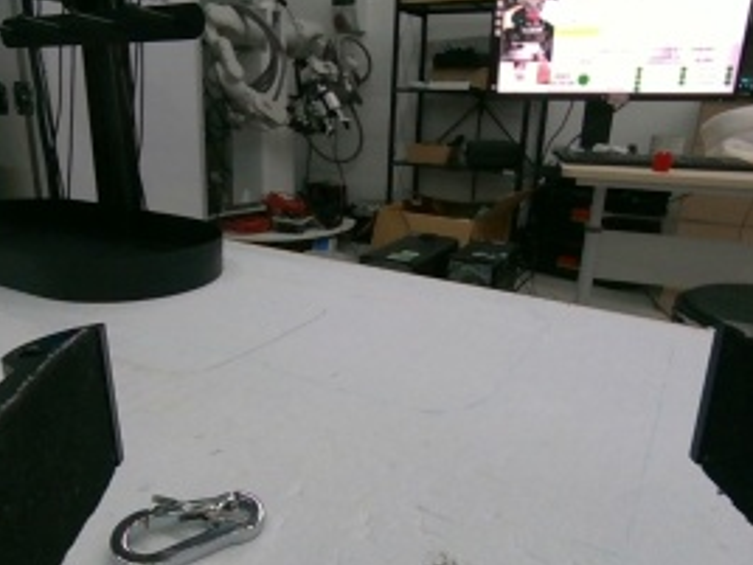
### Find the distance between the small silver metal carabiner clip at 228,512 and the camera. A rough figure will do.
The depth is 0.20 m.

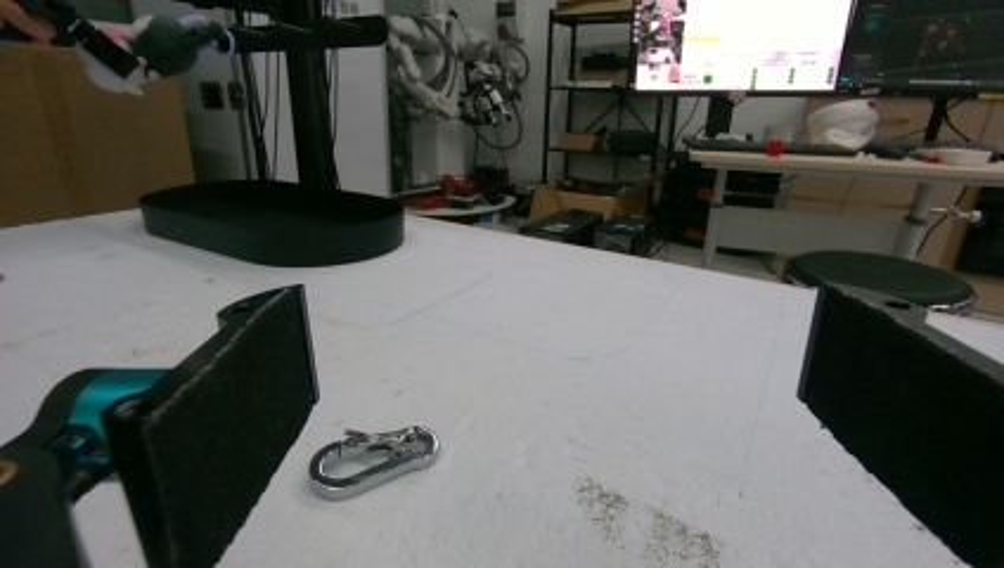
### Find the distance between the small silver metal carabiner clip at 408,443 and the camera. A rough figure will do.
The depth is 0.20 m.

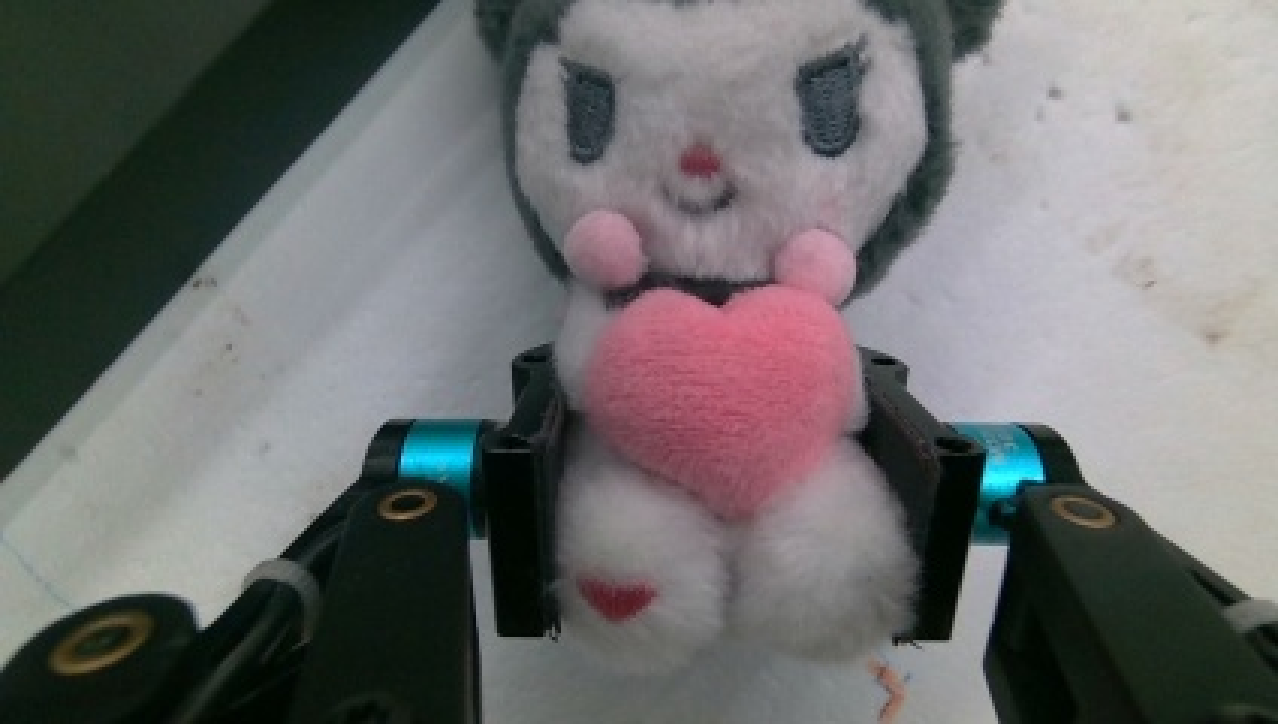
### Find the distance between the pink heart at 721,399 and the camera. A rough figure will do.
The depth is 0.06 m.

